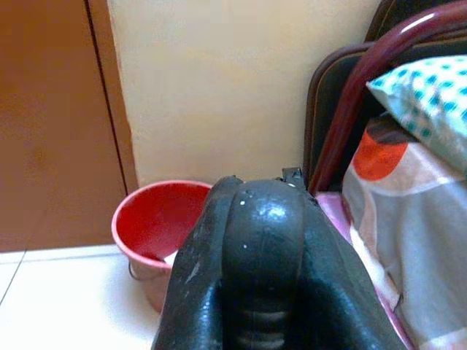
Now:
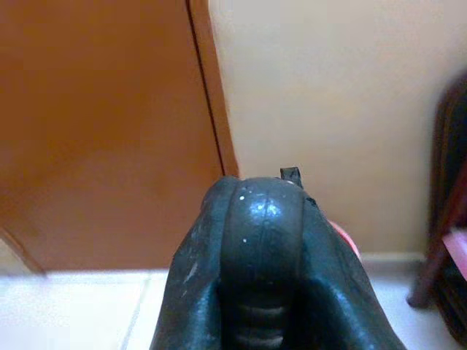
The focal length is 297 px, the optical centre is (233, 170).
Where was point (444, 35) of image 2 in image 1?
[315, 16]
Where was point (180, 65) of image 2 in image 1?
[59, 3]
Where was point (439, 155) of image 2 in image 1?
[311, 123]
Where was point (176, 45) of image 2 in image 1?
out of view
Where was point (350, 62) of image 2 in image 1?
[240, 28]
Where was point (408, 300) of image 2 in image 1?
hidden
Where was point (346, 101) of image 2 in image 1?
[237, 67]
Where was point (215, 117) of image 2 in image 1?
[104, 70]
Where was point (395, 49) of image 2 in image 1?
[279, 22]
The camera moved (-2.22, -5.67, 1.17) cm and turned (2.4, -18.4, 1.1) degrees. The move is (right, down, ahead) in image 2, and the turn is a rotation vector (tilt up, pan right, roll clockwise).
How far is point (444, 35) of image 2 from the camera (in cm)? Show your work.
In image 1: (315, 16)
Lens distortion: small
Corrected for the turn = (315, 16) rotated by (-2.4, 18.4, -1.1) degrees = (425, 6)
Parallax in y = 6 - 35 = -29 px
Pixels from centre = 6 - 170 = -164 px
Depth = (focal length * move down - pixels from centre * move ahead) / parallax = (297 * (-5.67) - (-164) * 1.17) / (-29) = (-1683.99 - (-191.88)) / (-29) = -1492.11 / (-29) = 51.5 cm
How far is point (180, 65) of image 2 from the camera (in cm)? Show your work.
In image 1: (59, 3)
Lens distortion: small
Corrected for the turn = (59, 3) rotated by (-2.4, 18.4, -1.1) degrees = (170, 39)
Parallax in y = 39 - 65 = -26 px
Pixels from centre = 39 - 170 = -131 px
Depth = (focal length * move down - pixels from centre * move ahead) / parallax = (297 * (-5.67) - (-131) * 1.17) / (-26) = (-1683.99 - (-153.27)) / (-26) = -1530.72 / (-26) = 58.9 cm
